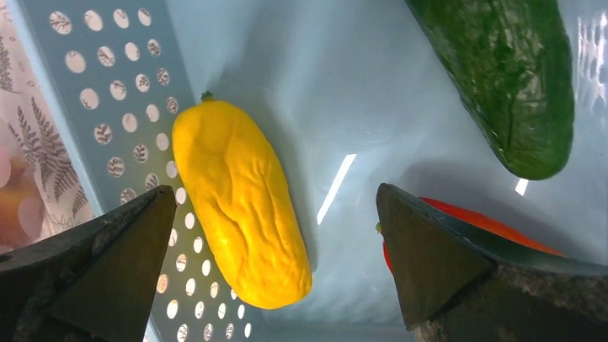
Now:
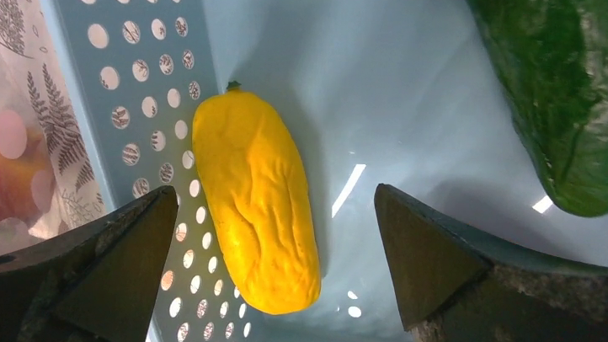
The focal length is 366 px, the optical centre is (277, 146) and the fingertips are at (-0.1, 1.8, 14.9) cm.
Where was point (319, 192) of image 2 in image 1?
[298, 186]
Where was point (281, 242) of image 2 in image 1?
[266, 236]
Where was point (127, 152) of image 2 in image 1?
[112, 166]
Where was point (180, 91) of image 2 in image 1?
[158, 106]
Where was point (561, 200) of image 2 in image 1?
[512, 166]
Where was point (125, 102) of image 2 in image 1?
[106, 119]
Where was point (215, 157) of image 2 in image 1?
[195, 162]
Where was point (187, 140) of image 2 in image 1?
[169, 151]
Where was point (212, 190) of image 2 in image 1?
[196, 194]
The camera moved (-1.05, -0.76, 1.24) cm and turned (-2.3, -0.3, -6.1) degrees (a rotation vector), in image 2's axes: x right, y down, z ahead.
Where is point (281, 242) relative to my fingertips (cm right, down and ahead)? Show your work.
Match in image 1: (266, 236)
Lens distortion: small
Corrected for the turn = (266, 236) rotated by (2.3, 0.3, 6.1) degrees = (259, 219)
Shift in y = 219 - 242 = -23 px
Pixels from centre = 219 - 146 = 73 px
Depth = (focal length · move down - pixels from centre · move ahead) / shift = (366 · (-0.76) - 73 · 1.24) / (-23) = (-278.16 - 90.52) / (-23) = -368.68 / (-23) = 16.0 cm
Right of the camera = (x - centre x) · depth / focal length = (281 - 277) · 16.0 / 366 = 0.2 cm
Down from the camera = (y - centre y) · depth / focal length = (242 - 146) · 16.0 / 366 = 4.2 cm
From the fingertips = (right, down, depth) - fingertips = (0.2, 4.2, 16.0) - (-0.1, 1.8, 14.9) = (0.3, 2.4, 1.1) cm
Between the fingers? no
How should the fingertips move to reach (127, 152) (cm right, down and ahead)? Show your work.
Match in image 1: (112, 166)
Lens distortion: small
Corrected for the turn = (112, 166) rotated by (2.3, 0.3, 6.1) degrees = (114, 134)
Shift in y = 134 - 152 = -18 px
Pixels from centre = 134 - 146 = -12 px
Depth = (focal length · move down - pixels from centre · move ahead) / shift = (366 · (-0.76) - (-12) · 1.24) / (-18) = (-278.16 - (-14.88)) / (-18) = -263.28 / (-18) = 14.6 cm
Right of the camera = (x - centre x) · depth / focal length = (127 - 277) · 14.6 / 366 = -6.0 cm
Down from the camera = (y - centre y) · depth / focal length = (152 - 146) · 14.6 / 366 = 0.2 cm
From the fingertips = (right, down, depth) - fingertips = (-6.0, 0.2, 14.6) - (-0.1, 1.8, 14.9) = (-5.9, -1.6, -0.3) cm
Between the fingers? no
